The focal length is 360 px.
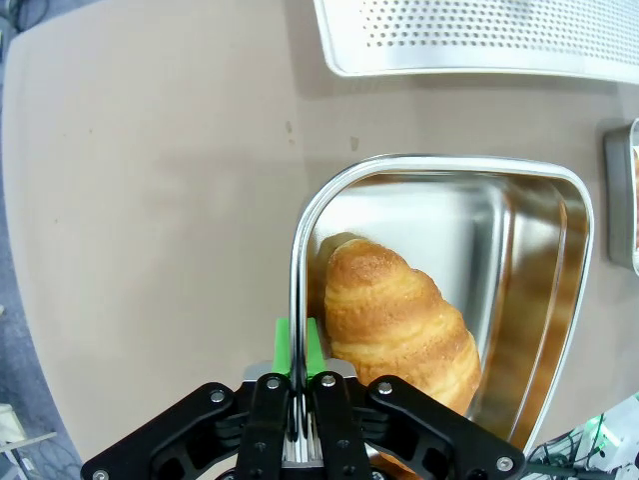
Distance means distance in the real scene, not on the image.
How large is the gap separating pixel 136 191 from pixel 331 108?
190 millimetres

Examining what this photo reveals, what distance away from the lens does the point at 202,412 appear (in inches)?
3.73

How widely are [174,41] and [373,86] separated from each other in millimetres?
188

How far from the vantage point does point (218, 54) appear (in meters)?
0.285

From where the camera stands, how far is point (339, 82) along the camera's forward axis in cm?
29.6

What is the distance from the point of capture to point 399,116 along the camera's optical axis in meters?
0.304

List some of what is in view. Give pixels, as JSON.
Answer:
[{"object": "roll", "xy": [395, 320]}]

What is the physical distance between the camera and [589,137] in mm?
318

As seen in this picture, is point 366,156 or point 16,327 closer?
point 366,156

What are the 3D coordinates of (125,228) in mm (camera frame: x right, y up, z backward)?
(-172, 18, -304)

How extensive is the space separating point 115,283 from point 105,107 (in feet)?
0.551

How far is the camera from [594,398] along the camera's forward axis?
0.384m

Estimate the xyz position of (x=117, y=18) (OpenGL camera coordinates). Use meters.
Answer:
(-0.192, 0.225, -0.270)

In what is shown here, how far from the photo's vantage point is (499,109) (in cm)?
30.7

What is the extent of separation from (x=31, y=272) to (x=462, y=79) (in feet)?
1.572

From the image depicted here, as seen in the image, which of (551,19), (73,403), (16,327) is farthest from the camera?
(16,327)

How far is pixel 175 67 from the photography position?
0.284 metres

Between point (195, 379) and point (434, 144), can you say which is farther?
point (195, 379)
